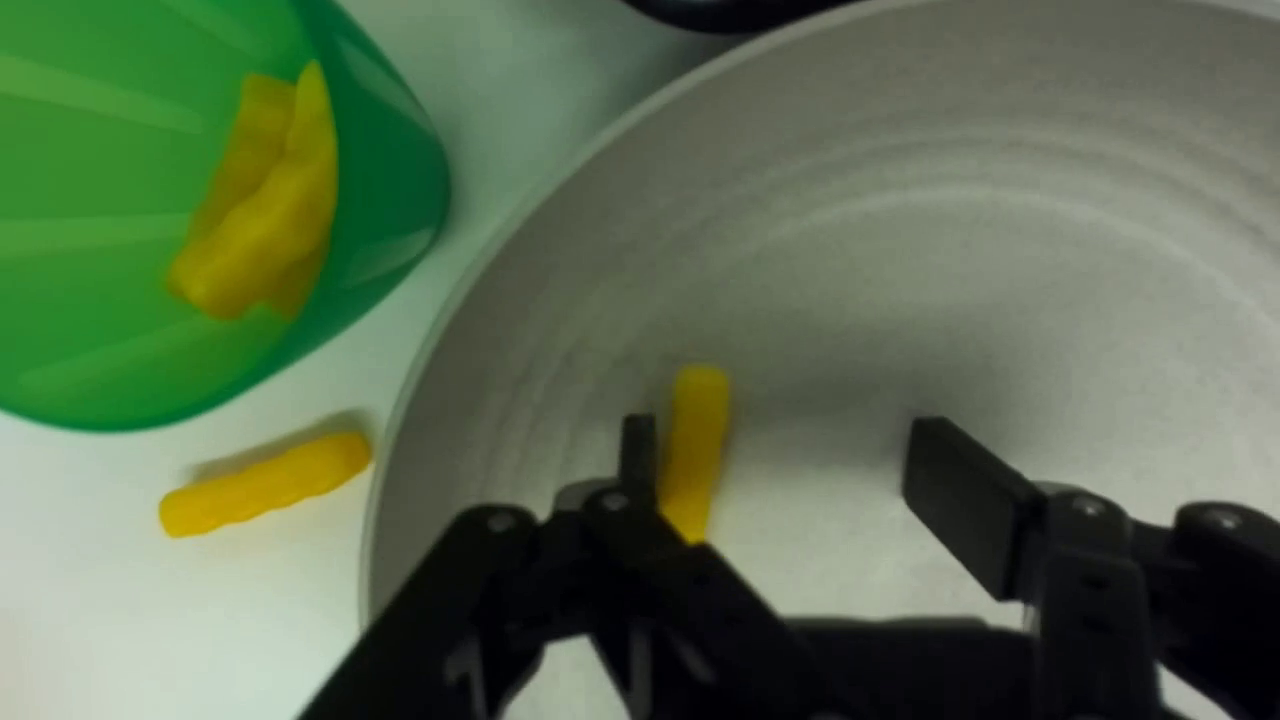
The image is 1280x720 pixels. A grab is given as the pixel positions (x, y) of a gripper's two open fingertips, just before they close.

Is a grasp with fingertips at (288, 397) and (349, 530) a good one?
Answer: Yes

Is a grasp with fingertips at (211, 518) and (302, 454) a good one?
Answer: No

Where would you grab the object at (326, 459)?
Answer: [[242, 418], [298, 543]]

